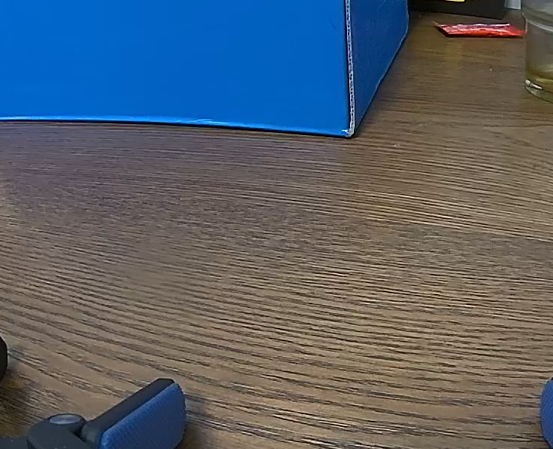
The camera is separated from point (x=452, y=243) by 0.210 m.
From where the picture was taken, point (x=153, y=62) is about 0.302 m away.
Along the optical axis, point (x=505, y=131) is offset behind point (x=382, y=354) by 0.117 m.
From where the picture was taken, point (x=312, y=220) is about 0.232 m away.
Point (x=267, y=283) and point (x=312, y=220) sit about 0.042 m from each other.
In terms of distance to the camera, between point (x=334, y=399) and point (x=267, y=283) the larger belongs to point (x=267, y=283).
